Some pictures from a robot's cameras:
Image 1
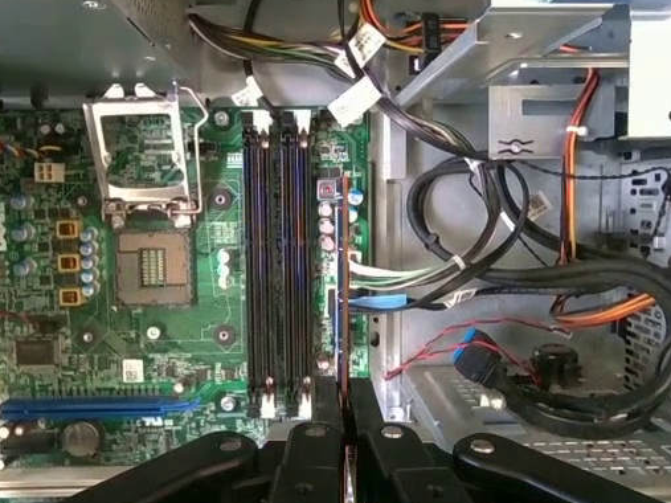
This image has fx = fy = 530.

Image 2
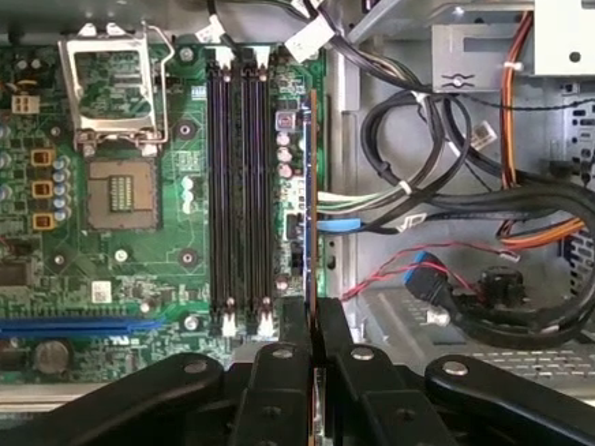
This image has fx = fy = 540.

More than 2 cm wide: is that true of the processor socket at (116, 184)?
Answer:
Yes
